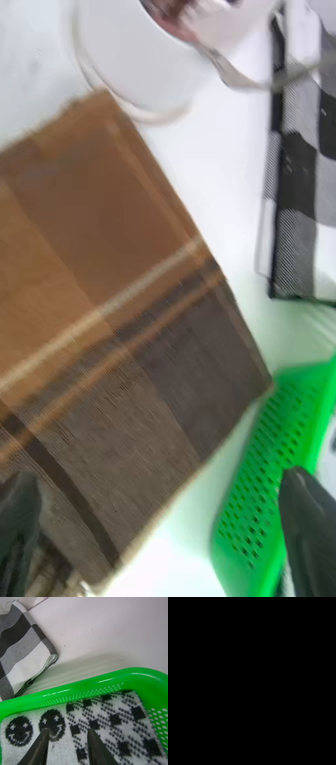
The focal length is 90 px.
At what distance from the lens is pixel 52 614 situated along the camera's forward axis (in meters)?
0.316

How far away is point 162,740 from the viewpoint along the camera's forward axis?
178 millimetres

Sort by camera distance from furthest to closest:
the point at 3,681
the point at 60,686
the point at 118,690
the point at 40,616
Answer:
the point at 40,616, the point at 3,681, the point at 118,690, the point at 60,686

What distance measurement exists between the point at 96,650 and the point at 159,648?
144mm

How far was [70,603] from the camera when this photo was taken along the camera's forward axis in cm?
31.7

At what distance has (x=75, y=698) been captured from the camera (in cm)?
19.2

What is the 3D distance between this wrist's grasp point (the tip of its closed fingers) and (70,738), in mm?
104

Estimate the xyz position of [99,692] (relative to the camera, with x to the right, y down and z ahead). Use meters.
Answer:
(0.026, 0.020, 0.188)

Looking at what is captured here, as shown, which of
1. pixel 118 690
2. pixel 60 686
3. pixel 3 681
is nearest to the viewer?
pixel 60 686

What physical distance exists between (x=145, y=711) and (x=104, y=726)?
6.8cm

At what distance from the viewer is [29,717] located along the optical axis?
19.2 cm

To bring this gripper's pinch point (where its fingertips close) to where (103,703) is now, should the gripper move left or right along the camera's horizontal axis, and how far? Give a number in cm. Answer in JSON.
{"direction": "right", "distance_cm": 5.4}

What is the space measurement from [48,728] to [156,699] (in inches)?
7.72

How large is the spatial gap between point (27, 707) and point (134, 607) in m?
0.368

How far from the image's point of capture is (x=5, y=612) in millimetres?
336

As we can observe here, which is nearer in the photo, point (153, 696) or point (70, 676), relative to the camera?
point (153, 696)

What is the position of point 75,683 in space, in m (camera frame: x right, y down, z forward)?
(-0.016, 0.004, 0.165)

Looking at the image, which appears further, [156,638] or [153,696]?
[156,638]

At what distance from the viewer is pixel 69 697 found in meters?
0.181

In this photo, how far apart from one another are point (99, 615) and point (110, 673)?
0.214 meters

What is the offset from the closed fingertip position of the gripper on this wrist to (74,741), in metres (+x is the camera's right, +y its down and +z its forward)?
(0.000, 0.058, 0.087)

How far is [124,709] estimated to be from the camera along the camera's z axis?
7.15 inches

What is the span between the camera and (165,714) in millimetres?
169

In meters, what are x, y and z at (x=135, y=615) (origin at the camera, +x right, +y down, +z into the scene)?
(0.134, -0.165, 0.286)

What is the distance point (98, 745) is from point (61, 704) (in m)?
0.137

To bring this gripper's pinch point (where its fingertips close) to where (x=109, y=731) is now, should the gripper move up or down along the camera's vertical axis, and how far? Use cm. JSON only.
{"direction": "down", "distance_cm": 3.4}

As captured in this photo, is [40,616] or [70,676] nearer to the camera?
[70,676]
